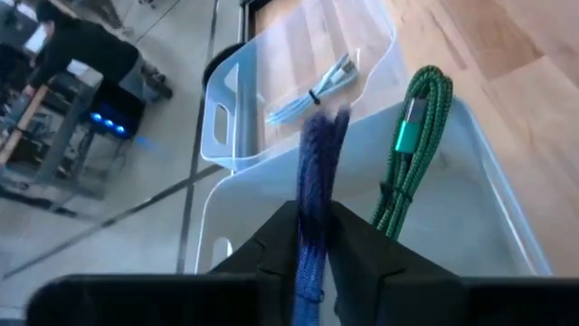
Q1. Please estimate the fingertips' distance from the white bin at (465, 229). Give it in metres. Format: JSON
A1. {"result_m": 0.134}

